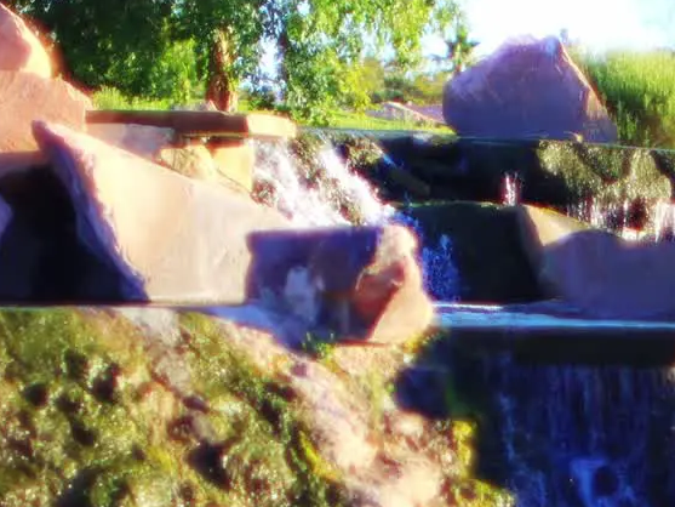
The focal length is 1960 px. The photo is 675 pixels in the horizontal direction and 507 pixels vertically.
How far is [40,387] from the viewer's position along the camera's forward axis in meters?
7.37

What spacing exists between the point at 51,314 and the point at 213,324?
26.6 inches

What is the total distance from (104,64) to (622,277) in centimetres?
1029

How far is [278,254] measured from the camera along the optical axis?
8.25 metres

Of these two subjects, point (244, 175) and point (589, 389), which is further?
point (244, 175)

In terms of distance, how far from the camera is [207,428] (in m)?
7.56

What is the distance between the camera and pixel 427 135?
1528 centimetres

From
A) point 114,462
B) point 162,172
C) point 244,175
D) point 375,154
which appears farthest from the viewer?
point 375,154

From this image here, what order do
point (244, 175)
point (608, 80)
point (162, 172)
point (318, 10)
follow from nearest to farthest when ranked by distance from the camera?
point (162, 172), point (244, 175), point (318, 10), point (608, 80)

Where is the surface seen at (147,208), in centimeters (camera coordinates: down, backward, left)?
(-20, -850, 82)

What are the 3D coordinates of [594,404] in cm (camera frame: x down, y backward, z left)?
(65, -841, -111)

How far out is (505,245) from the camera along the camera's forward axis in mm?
11708

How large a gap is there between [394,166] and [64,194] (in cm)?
538

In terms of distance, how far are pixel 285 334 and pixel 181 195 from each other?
0.94 meters

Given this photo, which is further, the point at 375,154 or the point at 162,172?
the point at 375,154

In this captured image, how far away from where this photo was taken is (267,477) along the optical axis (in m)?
7.52

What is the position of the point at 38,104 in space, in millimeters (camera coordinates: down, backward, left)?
(-665, -8832, 1340)

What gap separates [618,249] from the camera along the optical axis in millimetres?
10300

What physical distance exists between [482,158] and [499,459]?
257 inches

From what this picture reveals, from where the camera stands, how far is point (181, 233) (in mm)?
8553

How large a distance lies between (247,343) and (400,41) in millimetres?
13268

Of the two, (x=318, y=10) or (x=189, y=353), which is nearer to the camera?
(x=189, y=353)

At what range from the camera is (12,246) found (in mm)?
8750
